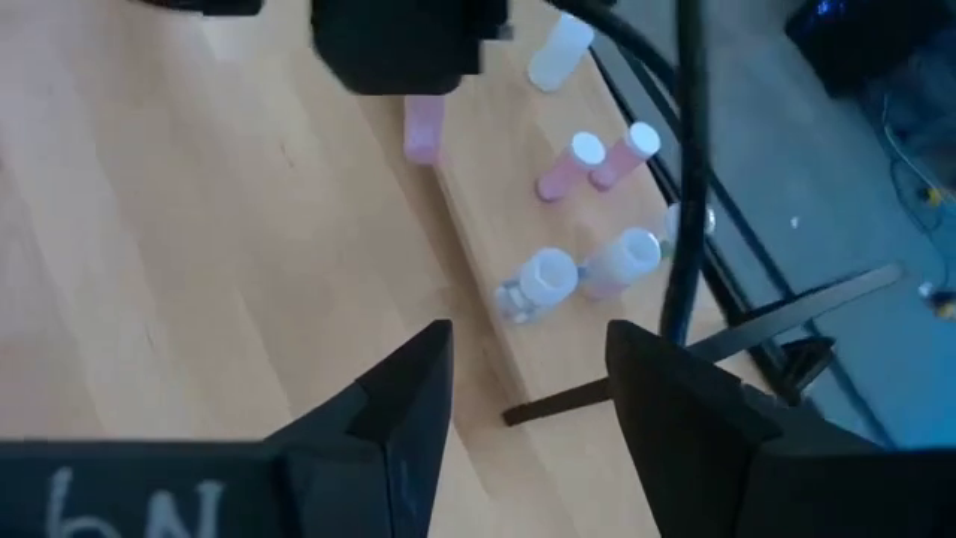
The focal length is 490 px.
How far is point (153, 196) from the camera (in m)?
0.329
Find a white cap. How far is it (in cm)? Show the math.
Location: (548, 271)
Edge pixels: (526, 297), (571, 257)
Size in pixels = √((571 − 526)² + (297 − 257)²) = 60 px
Real size ≈ 3.6 cm
Distance = focal length × real size / size in pixels = 490 × 3.6 / 60 = 29.4 cm
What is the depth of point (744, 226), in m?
1.844
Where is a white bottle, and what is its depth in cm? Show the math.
Location: (529, 293)
Edge pixels: (521, 268), (553, 305)
Size in pixels = √((553 − 521)² + (305 − 268)²) = 49 px
Real size ≈ 3.0 cm
Distance = focal length × real size / size in pixels = 490 × 3.0 / 49 = 30.0 cm
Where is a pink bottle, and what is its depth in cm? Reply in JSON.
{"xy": [578, 159], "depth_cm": 33.1}
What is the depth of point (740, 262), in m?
1.765
